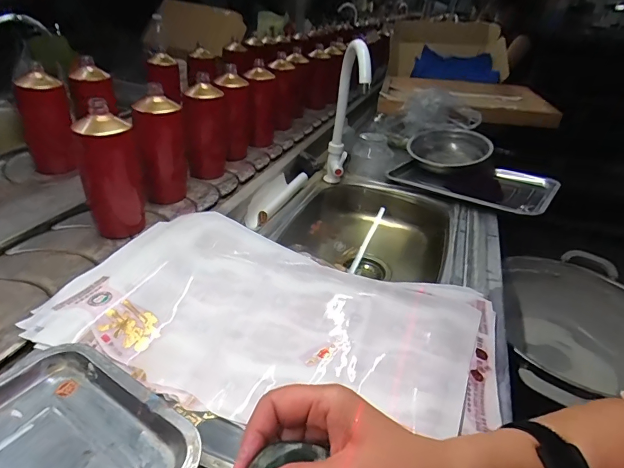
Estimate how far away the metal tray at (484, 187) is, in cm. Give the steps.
Edge pixels: (400, 164), (551, 203)
True span ~ 35.8 cm
Span in the image = sqrt((551 - 400)**2 + (203 - 164)**2) = 156 px
Focal length ~ 410 px
Depth = focal length * true span / span in the image = 410 * 35.8 / 156 = 94.1 cm
